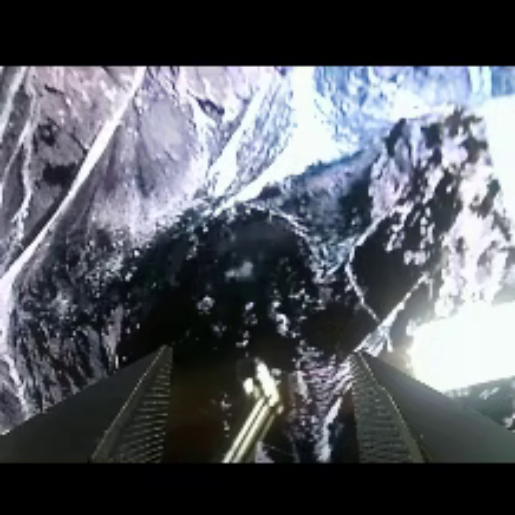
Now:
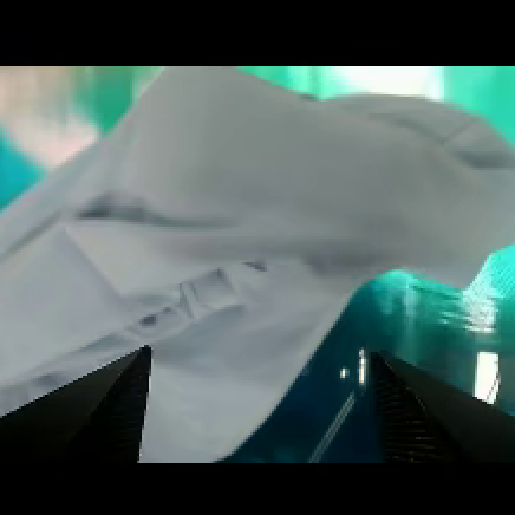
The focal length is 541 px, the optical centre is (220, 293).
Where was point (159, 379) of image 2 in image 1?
out of view
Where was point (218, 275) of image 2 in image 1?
out of view
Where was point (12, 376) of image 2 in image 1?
out of view
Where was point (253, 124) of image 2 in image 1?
out of view
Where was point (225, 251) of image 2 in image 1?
out of view
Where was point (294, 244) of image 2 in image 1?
out of view
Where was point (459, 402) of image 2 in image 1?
on the gripper
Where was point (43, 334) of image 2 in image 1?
out of view
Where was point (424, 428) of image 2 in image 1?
on the gripper
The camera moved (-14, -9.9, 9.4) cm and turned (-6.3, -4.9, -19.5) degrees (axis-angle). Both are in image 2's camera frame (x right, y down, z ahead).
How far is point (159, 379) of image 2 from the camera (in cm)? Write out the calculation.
Same point in image 1: out of view, so can't triangulate
Depth: about 30.7 cm
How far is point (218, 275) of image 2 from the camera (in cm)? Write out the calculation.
Same point in image 1: out of view, so can't triangulate
Depth: about 28.0 cm
